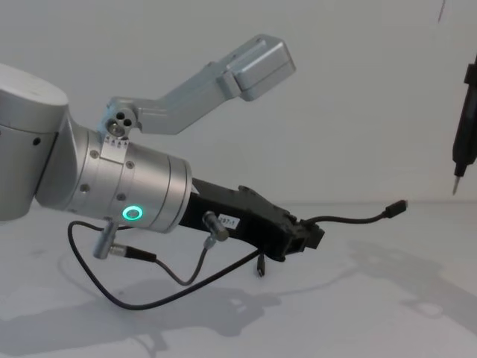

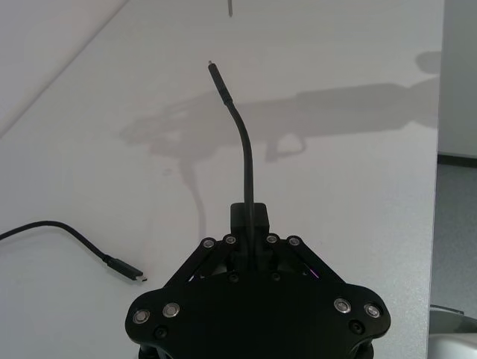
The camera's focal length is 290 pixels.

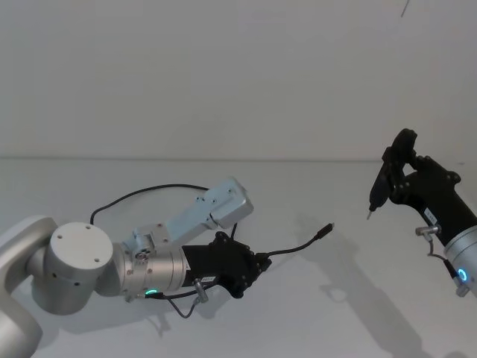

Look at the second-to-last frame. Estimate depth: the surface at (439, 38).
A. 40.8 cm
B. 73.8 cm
A
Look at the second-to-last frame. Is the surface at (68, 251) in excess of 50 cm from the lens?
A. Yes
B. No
B
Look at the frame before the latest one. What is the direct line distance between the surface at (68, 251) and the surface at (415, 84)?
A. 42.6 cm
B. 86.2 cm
A
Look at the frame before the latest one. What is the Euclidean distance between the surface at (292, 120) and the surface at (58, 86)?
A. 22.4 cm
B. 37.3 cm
B
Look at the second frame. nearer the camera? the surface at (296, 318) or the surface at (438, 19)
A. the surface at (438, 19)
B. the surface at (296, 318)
B
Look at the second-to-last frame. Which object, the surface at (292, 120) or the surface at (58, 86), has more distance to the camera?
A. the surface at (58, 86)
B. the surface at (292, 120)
A
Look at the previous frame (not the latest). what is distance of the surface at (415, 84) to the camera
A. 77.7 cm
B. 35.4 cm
B
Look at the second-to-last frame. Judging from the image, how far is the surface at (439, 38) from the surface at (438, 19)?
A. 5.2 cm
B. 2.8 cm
A
